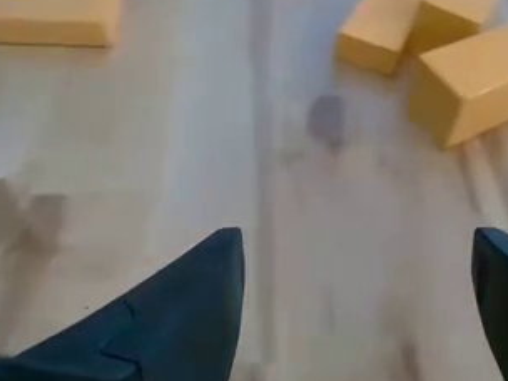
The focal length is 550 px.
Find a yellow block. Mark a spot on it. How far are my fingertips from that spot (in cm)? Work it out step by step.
Where the fingertips would meet: pixel (367, 249), depth ≈ 10.9 cm
Yellow block: pixel (490, 77), depth ≈ 21.3 cm
Forward = object depth − fingertip depth = 21.3 − 10.9 = 10.4 cm
Right of the fingertips ≈ 5.8 cm
Down from the fingertips ≈ -4.9 cm
Straight-line distance = √(forward² + right² + down²) = √(10.4² + 5.8² + (-4.9)²) = 12.9 cm
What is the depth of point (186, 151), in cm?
21.6
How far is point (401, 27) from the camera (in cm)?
25.2
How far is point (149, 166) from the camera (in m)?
0.210
